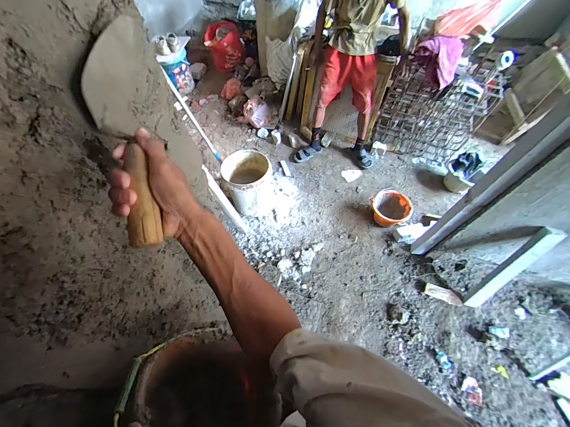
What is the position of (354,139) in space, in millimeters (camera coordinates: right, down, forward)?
(597, -637, 2091)

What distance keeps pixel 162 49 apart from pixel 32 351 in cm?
263.4

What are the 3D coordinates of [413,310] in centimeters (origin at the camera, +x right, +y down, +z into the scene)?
(76.1, 57.7, 144.2)

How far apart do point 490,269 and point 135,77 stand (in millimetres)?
1804

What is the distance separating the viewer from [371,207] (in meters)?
1.76

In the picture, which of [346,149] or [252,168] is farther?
[346,149]

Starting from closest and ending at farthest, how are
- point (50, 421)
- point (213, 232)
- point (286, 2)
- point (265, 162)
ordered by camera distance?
point (213, 232) < point (50, 421) < point (265, 162) < point (286, 2)

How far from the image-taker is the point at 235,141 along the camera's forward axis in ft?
7.10

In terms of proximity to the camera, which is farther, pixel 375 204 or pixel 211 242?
pixel 375 204

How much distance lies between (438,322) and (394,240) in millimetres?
538

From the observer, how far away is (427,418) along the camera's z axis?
20.2 cm

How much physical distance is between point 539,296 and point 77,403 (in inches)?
85.12

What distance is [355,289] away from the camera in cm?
153.3

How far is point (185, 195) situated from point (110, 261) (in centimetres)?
23.2

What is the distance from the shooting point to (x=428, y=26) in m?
1.89

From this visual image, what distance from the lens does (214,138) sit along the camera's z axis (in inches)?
85.86

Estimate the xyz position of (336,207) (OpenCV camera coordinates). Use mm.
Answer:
(389, -43, 1830)

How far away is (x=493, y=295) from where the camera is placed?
4.944 ft

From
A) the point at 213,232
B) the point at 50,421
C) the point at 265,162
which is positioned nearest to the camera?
the point at 213,232

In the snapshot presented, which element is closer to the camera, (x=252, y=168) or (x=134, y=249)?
(x=134, y=249)

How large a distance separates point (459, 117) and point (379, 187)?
2.708 ft

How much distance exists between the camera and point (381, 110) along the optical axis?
201.7cm

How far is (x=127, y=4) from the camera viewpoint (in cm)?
32.6
